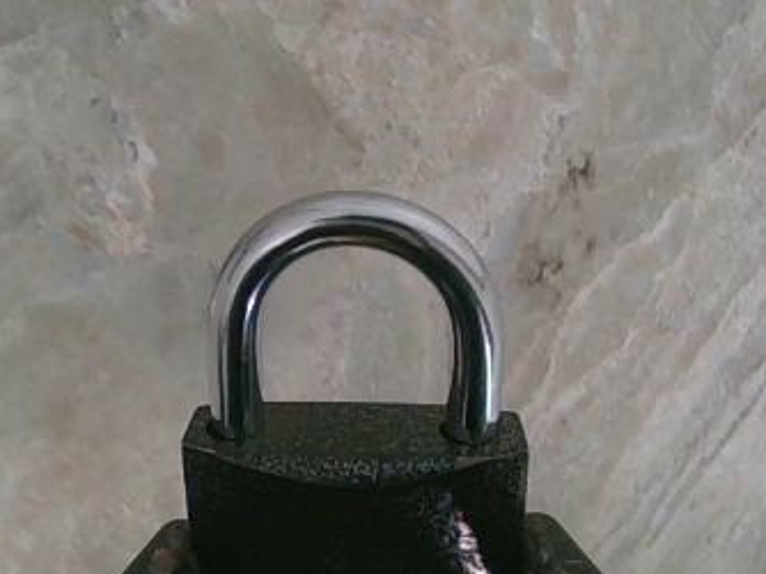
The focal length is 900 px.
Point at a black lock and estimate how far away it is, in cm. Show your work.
Location: (356, 529)
Edges: (184, 450), (526, 450)
Span in pixels = 526 - 184 = 342 px
True span: about 3.4 cm
Depth = focal length * true span / span in pixels = 900 * 3.4 / 342 = 8.9 cm
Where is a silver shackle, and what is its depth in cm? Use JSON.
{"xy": [381, 221], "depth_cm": 8.9}
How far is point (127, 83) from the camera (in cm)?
19.1
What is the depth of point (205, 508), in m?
0.089
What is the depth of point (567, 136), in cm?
27.4
